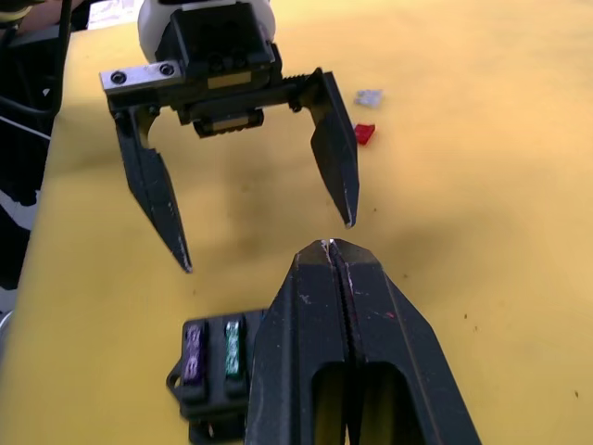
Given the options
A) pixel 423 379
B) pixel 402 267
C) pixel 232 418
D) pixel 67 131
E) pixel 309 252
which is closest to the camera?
pixel 423 379

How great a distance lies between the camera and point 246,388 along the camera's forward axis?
132 millimetres

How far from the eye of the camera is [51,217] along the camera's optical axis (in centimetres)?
22.8

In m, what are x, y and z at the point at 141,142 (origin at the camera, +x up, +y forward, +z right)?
(0.033, 0.148, -0.065)

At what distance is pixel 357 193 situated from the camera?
162mm

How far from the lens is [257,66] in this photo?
6.02 inches

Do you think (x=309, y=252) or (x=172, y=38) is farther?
(x=172, y=38)

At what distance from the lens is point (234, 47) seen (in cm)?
15.0

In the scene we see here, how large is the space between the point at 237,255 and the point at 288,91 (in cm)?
8.8

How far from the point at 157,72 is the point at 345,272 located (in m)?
0.125

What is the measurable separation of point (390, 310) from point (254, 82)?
12.9cm

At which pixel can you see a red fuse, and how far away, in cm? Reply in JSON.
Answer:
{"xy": [364, 133], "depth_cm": 24.2}

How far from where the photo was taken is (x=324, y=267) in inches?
2.99

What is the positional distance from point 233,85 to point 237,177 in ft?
0.233

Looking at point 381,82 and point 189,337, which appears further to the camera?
point 381,82

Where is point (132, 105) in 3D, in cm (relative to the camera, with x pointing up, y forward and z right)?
(4.9, 15.2, -7.1)

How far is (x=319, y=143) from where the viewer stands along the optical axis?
0.180m

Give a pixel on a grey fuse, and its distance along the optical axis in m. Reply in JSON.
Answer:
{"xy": [370, 97], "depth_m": 0.272}

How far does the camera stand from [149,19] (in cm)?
16.5
